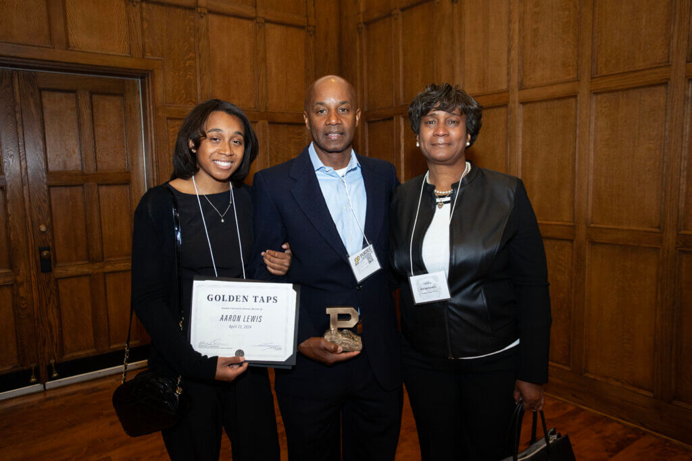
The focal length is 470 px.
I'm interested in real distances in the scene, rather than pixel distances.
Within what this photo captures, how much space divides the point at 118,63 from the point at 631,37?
3592mm

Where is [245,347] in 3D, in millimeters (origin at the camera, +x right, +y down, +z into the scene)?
(-323, 378, 1515)

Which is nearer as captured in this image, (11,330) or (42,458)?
(42,458)

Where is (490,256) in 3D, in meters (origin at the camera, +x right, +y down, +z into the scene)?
(0.48, 0.09, 1.55)

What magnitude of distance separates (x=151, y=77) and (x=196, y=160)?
8.68ft

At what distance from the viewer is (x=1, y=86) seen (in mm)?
3430

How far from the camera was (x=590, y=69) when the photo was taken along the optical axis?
2.99 metres

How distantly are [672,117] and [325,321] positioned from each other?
2.35 meters

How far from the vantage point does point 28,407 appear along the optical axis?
344 centimetres

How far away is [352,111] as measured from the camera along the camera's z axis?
182cm

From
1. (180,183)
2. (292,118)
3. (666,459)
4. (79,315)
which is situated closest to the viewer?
(180,183)

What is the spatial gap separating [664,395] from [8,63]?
487 cm

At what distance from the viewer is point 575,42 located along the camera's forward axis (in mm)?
3053

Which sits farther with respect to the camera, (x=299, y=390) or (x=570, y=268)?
(x=570, y=268)

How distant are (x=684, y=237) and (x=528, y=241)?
1.70m

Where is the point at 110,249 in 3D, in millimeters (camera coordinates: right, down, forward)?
(-1971, 158, 3941)

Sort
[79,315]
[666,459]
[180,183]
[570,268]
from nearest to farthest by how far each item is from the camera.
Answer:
1. [180,183]
2. [666,459]
3. [570,268]
4. [79,315]

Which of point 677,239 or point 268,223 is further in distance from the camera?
point 677,239

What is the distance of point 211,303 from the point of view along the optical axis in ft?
4.86

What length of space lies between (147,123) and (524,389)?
3550mm

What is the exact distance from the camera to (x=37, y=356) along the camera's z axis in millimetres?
3682

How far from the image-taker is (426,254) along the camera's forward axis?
63.6 inches

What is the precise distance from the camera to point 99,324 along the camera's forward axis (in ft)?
12.9
